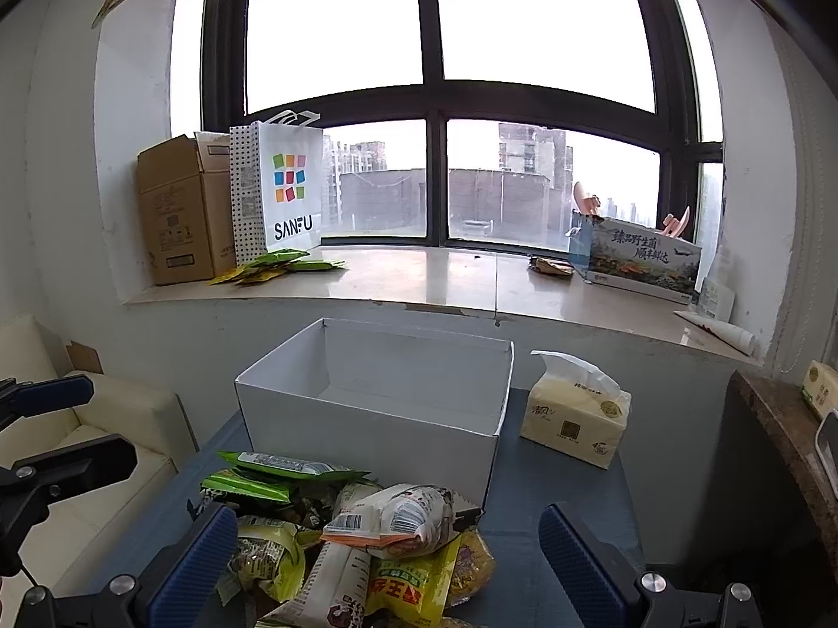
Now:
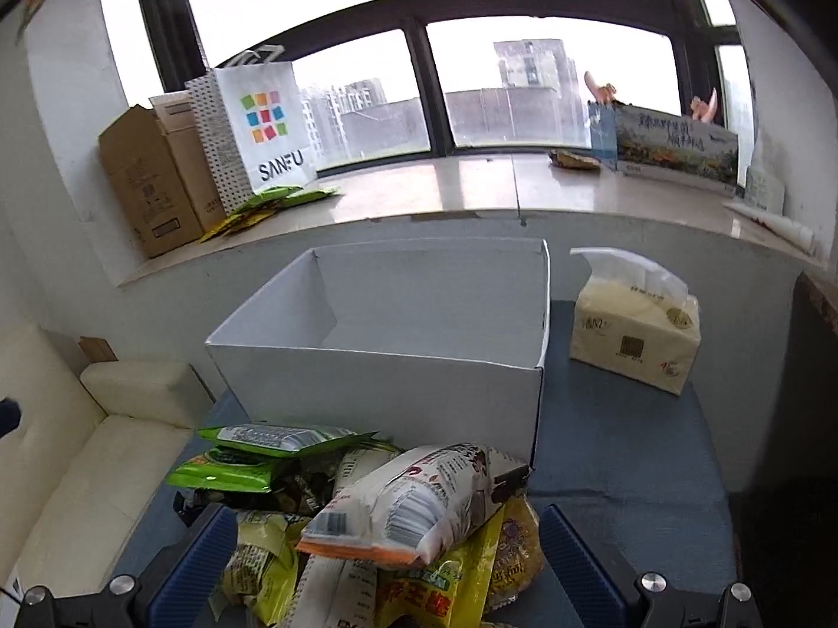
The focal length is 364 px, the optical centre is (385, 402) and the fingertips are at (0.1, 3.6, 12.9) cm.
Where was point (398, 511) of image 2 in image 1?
[401, 513]
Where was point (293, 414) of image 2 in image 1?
[294, 451]
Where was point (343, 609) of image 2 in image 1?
[346, 588]
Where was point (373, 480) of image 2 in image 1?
[376, 498]
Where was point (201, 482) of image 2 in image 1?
[232, 489]
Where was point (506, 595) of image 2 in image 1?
[461, 596]
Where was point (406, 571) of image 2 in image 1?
[390, 570]
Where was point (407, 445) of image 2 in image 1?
[390, 483]
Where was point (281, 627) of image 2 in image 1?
[299, 599]
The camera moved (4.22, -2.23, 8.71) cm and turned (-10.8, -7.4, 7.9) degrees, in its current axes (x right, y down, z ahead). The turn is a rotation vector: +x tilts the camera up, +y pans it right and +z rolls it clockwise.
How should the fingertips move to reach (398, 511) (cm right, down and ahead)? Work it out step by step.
In image 1: (401, 513)
Lens distortion: small
Without the rotation = (401, 513) rotated by (10.8, 7.4, -7.9) degrees = (457, 436)
Parallax in y = 436 - 511 = -75 px
Pixels from centre = 436 - 402 = 34 px
Depth = (focal length · move down - pixels from centre · move ahead) / parallax = (364 · (-2.23) - 34 · 8.71) / (-75) = (-811.72 - 296.14) / (-75) = -1107.86 / (-75) = 14.8 cm
Right of the camera ≈ 0.6 cm
Down from the camera ≈ 4.6 cm
From the fingertips = (right, down, depth) - fingertips = (0.6, 4.6, 14.8) - (0.1, 3.6, 12.9) = (0.5, 1.0, 1.9) cm
Between the fingers? no
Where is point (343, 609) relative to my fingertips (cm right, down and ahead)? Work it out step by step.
In image 1: (346, 588)
Lens distortion: significant, but it mostly cancels in the depth
Without the rotation = (346, 588) rotated by (10.8, 7.4, -7.9) degrees = (414, 508)
Parallax in y = 508 - 609 = -101 px
Pixels from centre = 508 - 402 = 106 px
Depth = (focal length · move down - pixels from centre · move ahead) / parallax = (364 · (-2.23) - 106 · 8.71) / (-101) = (-811.72 - 923.26) / (-101) = -1734.98 / (-101) = 17.2 cm
Right of the camera ≈ -2.2 cm
Down from the camera ≈ 11.2 cm
From the fingertips = (right, down, depth) - fingertips = (-2.2, 11.2, 17.2) - (0.1, 3.6, 12.9) = (-2.3, 7.6, 4.3) cm
Between the fingers? no
